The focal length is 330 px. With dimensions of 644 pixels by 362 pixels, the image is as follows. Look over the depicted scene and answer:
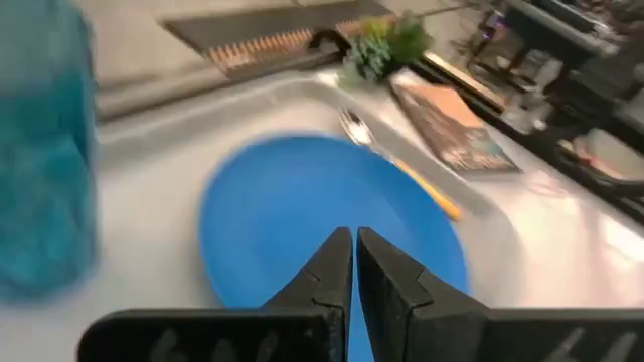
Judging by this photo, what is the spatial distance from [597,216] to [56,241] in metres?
0.745

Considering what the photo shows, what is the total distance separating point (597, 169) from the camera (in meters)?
0.656

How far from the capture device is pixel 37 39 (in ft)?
0.378

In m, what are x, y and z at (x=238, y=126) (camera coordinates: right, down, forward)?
(-0.090, -0.061, 0.341)

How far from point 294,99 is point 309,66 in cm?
15.5

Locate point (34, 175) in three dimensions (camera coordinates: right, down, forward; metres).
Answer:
(-0.128, -0.004, 0.142)

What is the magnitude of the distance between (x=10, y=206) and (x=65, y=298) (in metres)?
0.079

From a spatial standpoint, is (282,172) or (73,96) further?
(282,172)

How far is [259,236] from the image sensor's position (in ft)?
0.817

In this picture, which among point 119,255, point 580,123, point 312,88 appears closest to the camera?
point 119,255

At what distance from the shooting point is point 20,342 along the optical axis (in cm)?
17.5

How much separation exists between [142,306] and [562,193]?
0.671 metres

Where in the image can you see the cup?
[40, 151]

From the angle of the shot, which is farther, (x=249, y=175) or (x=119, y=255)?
(x=249, y=175)

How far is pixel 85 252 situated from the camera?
19.9 centimetres

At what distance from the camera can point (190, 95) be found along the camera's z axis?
35.3cm

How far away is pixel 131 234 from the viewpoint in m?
0.231

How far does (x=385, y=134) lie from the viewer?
1.502ft
